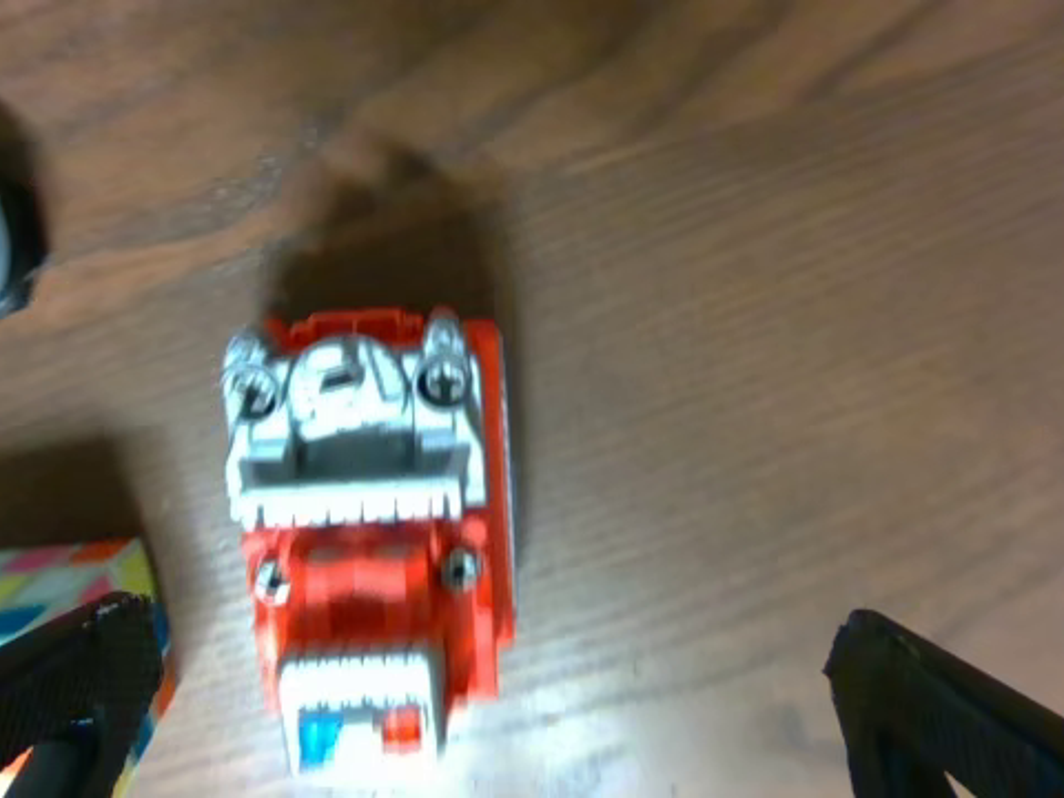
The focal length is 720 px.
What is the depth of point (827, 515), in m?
0.218
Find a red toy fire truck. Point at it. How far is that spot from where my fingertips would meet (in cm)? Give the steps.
Where the fingertips would meet: pixel (486, 660), depth ≈ 9.5 cm
Red toy fire truck: pixel (364, 391), depth ≈ 14.7 cm
Ahead = object depth − fingertip depth = 14.7 − 9.5 = 5.2 cm
Right of the fingertips ≈ -2.5 cm
Down from the fingertips ≈ -3.6 cm
Distance = √(ahead² + right² + down²) = √(5.2² + (-2.5)² + (-3.6)²) = 6.8 cm
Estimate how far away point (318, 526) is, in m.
0.149
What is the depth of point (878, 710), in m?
0.085
